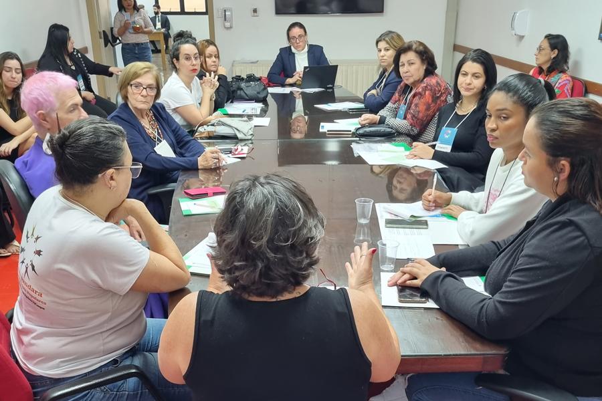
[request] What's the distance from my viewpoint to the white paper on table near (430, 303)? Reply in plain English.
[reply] The z-distance from the camera to the white paper on table near (430, 303) is 91.8 inches.
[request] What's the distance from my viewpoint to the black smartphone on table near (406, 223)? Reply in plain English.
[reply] The z-distance from the camera to the black smartphone on table near (406, 223) is 110.5 inches.
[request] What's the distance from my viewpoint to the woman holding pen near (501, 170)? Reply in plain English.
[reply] The z-distance from the camera to the woman holding pen near (501, 170) is 114.9 inches.
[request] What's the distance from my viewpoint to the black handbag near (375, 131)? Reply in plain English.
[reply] The z-distance from the camera to the black handbag near (375, 131) is 161.1 inches.
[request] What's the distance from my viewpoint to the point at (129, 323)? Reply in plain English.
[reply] The z-distance from the camera to the point at (129, 323) is 93.6 inches.
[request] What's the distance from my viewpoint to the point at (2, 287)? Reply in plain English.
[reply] The z-distance from the camera to the point at (2, 287) is 147.7 inches.
